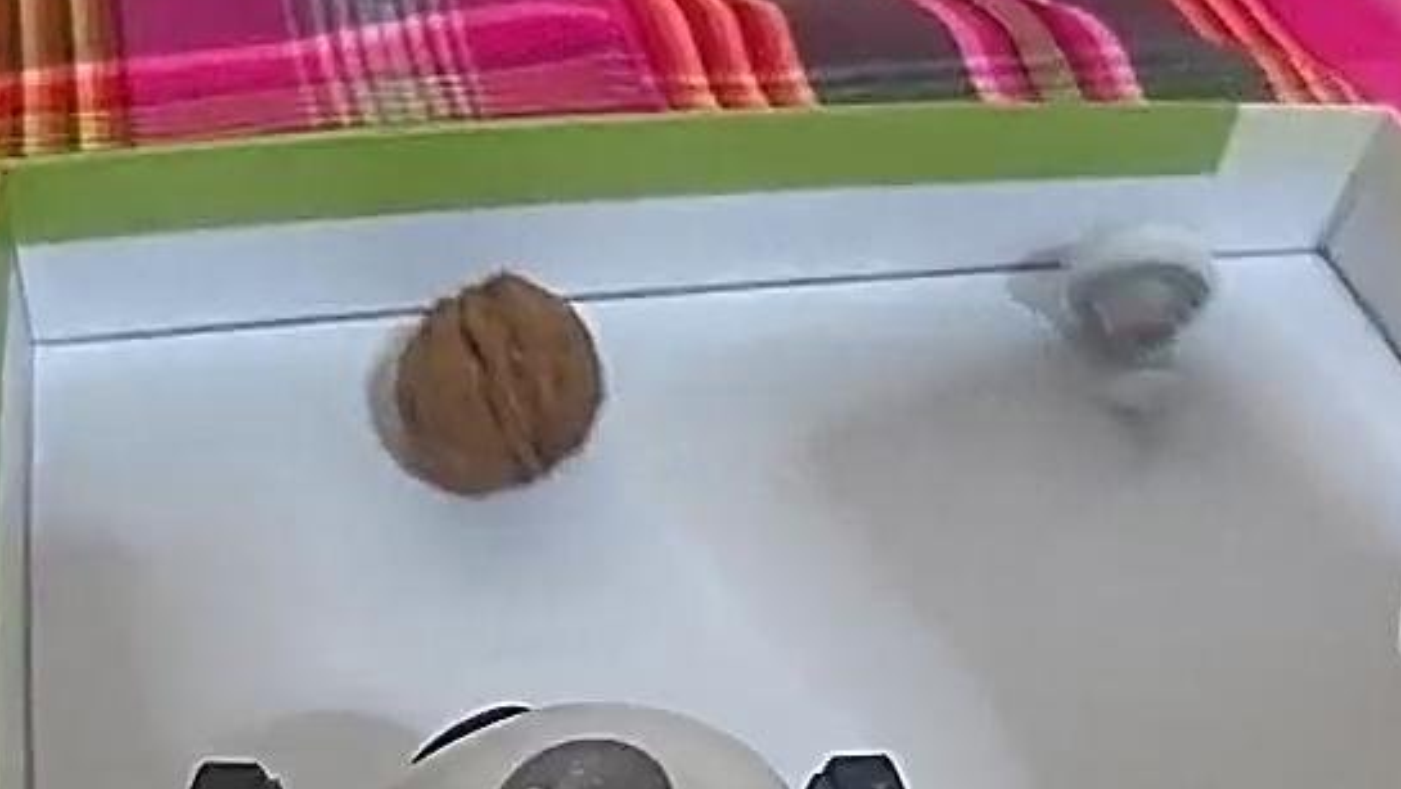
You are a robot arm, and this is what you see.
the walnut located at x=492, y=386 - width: 1.1 inches.
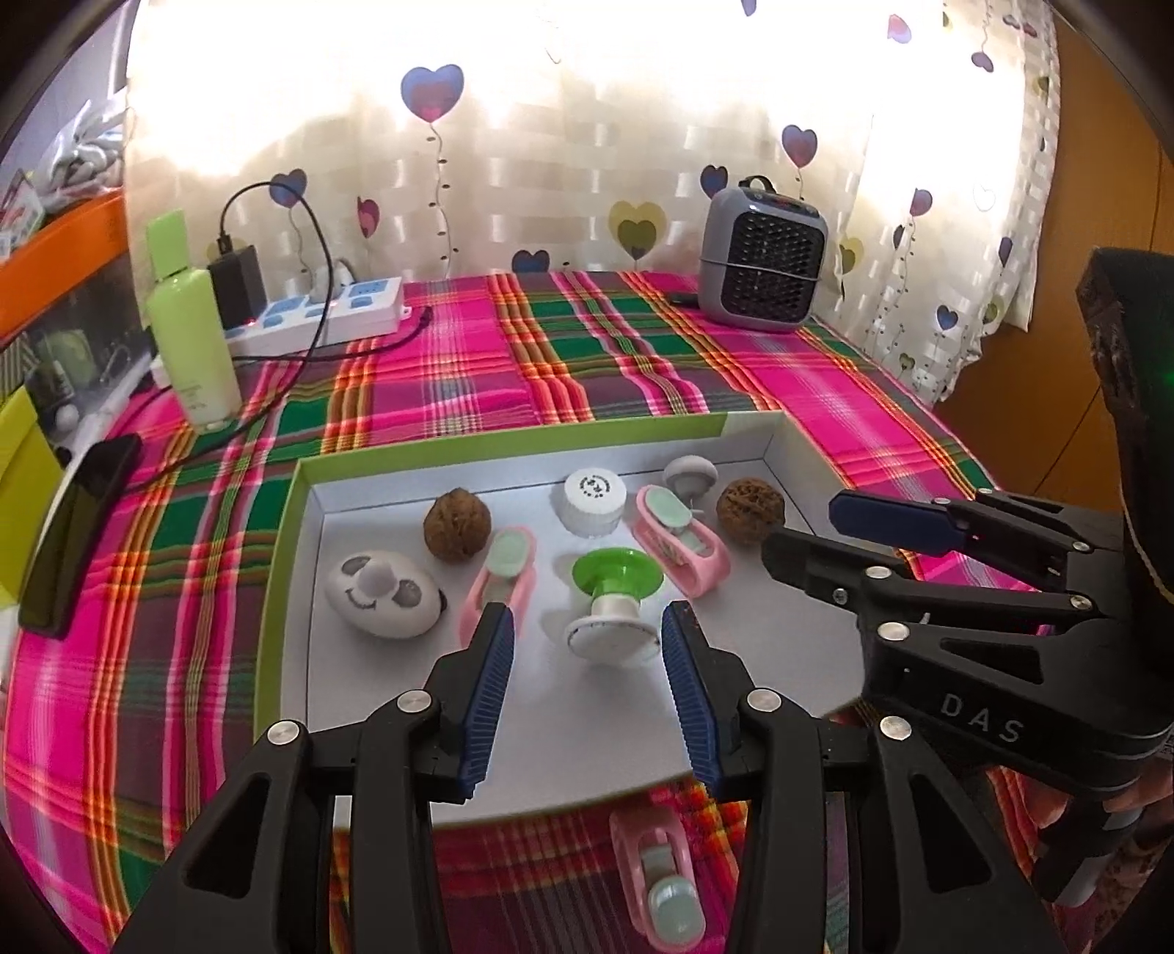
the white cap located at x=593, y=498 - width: 1.0 inches.
